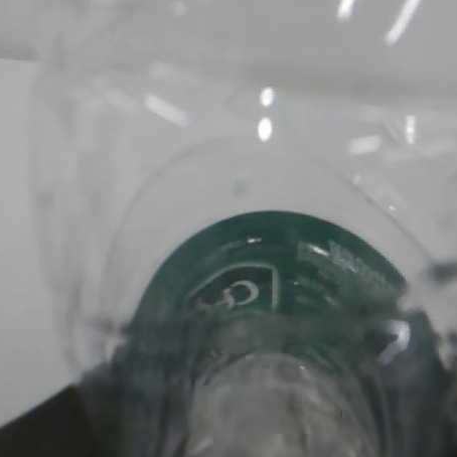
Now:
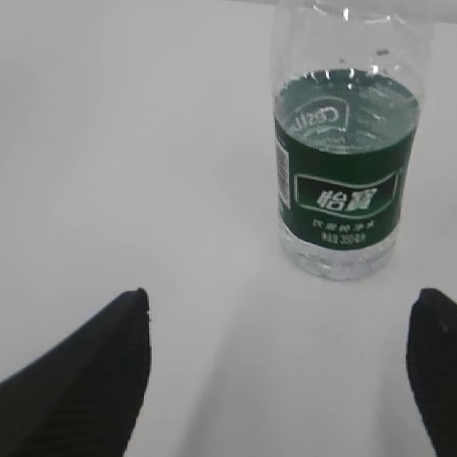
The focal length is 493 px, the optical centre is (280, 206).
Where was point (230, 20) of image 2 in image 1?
[121, 89]
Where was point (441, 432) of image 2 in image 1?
on the gripper
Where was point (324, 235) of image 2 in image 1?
out of view
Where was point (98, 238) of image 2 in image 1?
out of view
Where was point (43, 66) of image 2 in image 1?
out of view
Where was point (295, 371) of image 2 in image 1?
out of view
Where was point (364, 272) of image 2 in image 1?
out of view
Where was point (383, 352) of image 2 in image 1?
out of view
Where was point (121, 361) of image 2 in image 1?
on the gripper
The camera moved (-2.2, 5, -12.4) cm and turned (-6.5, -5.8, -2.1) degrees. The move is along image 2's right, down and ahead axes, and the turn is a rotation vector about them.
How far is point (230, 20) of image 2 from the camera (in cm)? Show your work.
Same point in image 1: (121, 89)
Lens distortion: small
Corrected for the turn = (121, 89) rotated by (6.5, 5.8, 2.1) degrees = (176, 27)
Disparity in x = 176 - 230 = -54 px
Pixels from centre = 176 - 280 = -104 px
Depth = (focal length * move right - pixels from centre * move ahead) / disparity = (493 * (-2.2) - (-104) * (-12.4)) / (-54) = (-1084.6 - 1289.6) / (-54) = -2374.2 / (-54) = 44.0 cm
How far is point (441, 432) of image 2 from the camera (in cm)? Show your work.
Same point in image 1: it moves with the camera, so can't triangulate
Depth by eye ~ 10.0 cm
